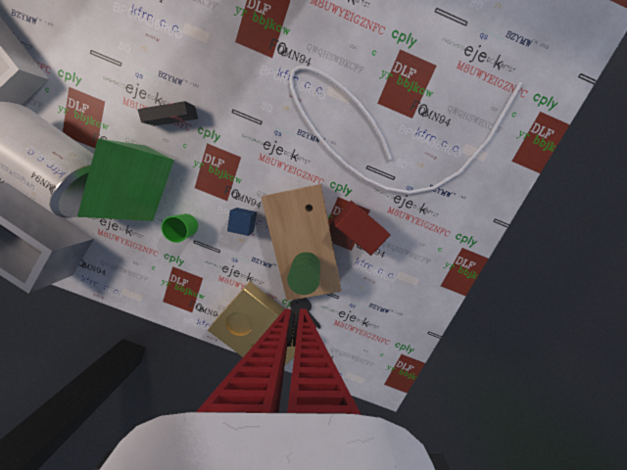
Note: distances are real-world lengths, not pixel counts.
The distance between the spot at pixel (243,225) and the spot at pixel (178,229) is 9.2 cm.
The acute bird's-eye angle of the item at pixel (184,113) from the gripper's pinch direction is 8°.
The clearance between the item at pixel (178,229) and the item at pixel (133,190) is 2.7 cm.
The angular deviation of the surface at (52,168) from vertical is 59°.
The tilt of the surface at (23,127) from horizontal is 57°.
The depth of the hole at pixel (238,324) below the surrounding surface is 0.5 cm.
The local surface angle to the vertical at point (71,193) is 0°.
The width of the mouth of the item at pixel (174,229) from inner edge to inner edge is 3.0 cm.
